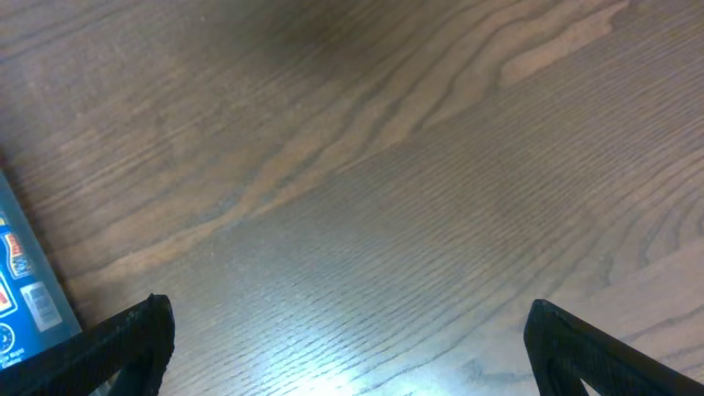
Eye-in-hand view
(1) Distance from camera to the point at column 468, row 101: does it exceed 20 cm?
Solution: yes
